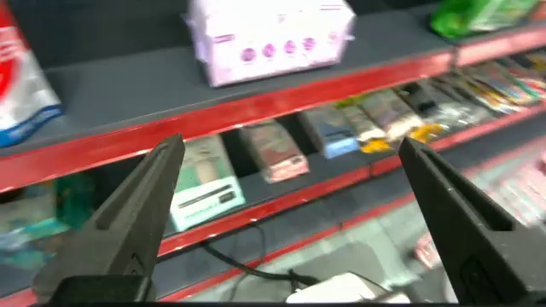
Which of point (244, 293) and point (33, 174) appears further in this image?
point (244, 293)

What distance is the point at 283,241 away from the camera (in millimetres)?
1051

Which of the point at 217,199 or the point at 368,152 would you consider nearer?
the point at 217,199

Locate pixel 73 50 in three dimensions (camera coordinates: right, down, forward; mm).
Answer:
(-283, -158, 396)

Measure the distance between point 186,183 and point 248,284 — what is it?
580 mm

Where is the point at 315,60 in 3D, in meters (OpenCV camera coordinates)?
(0.064, -0.143, 0.397)

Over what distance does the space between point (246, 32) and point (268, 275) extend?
2.948ft

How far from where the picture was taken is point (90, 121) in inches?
13.02

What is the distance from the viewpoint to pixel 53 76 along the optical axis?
0.367 m

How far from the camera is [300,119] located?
87.0 cm

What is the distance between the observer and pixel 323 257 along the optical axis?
1.111 meters

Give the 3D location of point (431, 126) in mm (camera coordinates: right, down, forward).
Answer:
(531, -111, 911)

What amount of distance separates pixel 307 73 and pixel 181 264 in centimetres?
77.1

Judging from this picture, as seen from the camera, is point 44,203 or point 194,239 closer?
point 44,203

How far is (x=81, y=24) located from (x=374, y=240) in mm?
1182

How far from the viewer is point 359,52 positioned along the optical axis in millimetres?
458

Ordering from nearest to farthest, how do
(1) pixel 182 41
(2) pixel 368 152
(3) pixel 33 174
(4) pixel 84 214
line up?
(3) pixel 33 174, (1) pixel 182 41, (4) pixel 84 214, (2) pixel 368 152

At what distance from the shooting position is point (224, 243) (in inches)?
38.07

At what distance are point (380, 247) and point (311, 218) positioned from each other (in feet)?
1.076

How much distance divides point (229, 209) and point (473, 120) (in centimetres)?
87.8

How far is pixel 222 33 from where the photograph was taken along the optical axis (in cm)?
32.6

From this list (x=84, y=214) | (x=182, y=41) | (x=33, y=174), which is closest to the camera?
(x=33, y=174)

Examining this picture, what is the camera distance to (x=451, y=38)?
20.93 inches
